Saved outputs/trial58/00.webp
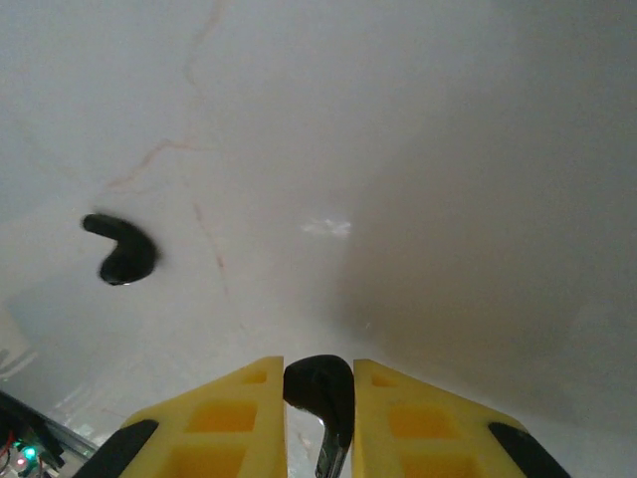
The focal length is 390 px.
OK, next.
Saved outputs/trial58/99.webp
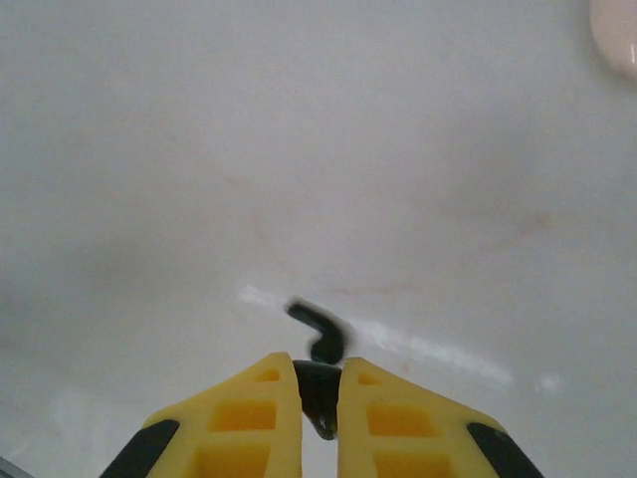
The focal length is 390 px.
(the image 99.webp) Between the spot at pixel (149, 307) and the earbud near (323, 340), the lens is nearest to the earbud near (323, 340).
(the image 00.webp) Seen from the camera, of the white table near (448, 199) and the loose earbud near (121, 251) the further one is the loose earbud.
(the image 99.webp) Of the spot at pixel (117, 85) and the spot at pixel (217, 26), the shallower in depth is the spot at pixel (217, 26).
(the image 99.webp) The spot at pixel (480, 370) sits 148 millimetres from the camera.
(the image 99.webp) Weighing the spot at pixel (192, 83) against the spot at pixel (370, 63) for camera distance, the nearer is the spot at pixel (370, 63).
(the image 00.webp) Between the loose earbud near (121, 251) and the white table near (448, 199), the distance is 98 millimetres.
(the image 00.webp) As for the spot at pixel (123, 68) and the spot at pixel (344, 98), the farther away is the spot at pixel (123, 68).
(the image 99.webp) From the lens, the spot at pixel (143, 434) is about 60 millimetres away.
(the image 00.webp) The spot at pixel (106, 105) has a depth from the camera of 103 millimetres.
